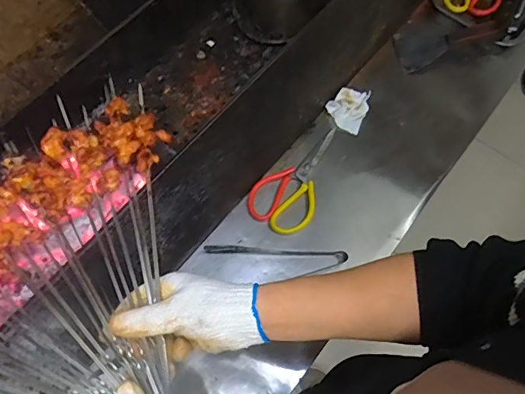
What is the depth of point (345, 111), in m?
0.812
